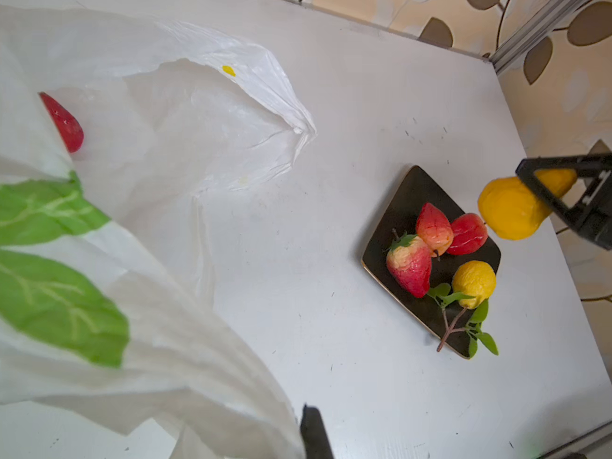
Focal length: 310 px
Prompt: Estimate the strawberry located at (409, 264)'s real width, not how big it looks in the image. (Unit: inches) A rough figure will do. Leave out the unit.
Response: 2

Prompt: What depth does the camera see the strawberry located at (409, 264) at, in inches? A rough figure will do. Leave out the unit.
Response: 15

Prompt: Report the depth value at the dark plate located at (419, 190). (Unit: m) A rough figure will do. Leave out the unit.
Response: 0.47

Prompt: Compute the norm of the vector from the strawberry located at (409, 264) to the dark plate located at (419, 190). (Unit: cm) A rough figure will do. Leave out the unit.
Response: 14

